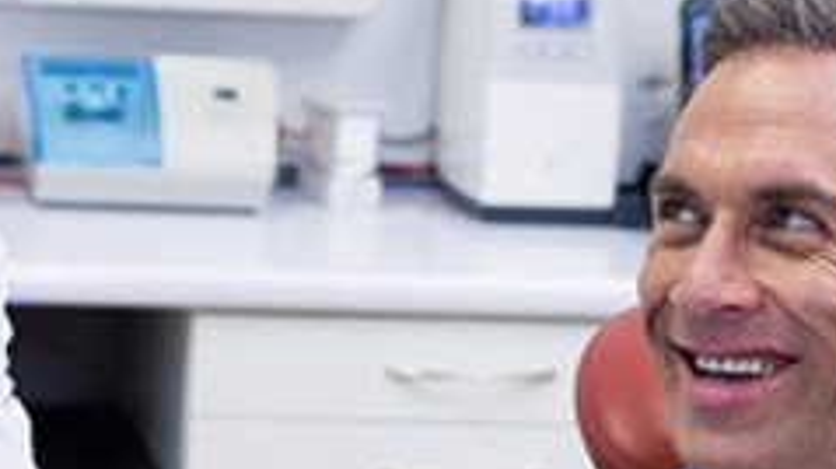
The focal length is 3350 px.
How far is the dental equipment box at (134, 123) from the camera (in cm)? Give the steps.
Endpoints: (23, 131), (279, 134)
Physical size ≈ 29.4 cm
Size in pixels = √((279 − 23)² + (134 − 131)²) = 256 px
Depth = focal length × physical size ÷ size in pixels = 3350 × 29.4 ÷ 256 = 384.7 cm
